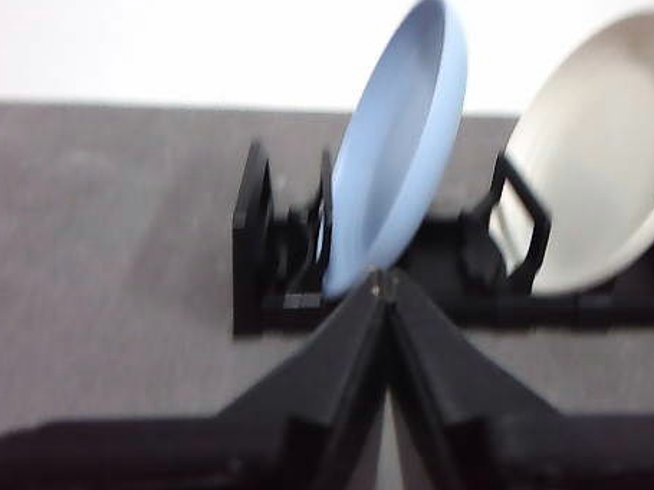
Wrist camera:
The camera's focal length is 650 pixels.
Query: how far do the fingers have to go forward to get to the blue plate at <400, 144>
Reply in plain English.
Result: Projected onto the approach axis, the distance from the fingertips to the blue plate at <400, 144> comes to 34.6 cm.
Query: Gripper pointing at the blue plate at <400, 144> with under 5 cm of offset from its axis? Reply YES or NO.
Result: NO
Query: Do you know how far the fingertips are from the yellow plate at <615, 148>? Reply in plain English.
Result: The distance from the fingertips to the yellow plate at <615, 148> is 36.6 cm.
